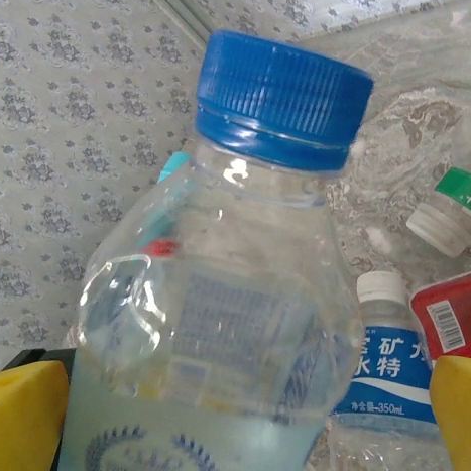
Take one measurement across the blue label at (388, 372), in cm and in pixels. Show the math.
Physical size ~ 4.5 cm
Edges: (384, 415), (393, 327)
Apparent size = sqrt((393 - 384)**2 + (415 - 327)**2) = 88 px
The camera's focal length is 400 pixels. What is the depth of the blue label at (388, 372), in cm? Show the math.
Depth = focal length * physical size / apparent size = 400 * 4.5 / 88 = 20.5 cm
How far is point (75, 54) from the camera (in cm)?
59.3
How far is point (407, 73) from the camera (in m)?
0.39
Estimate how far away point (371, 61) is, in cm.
43.9
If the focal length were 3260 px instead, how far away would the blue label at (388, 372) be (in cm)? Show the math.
Depth = focal length * physical size / apparent size = 3260 * 4.5 / 88 = 166.7 cm
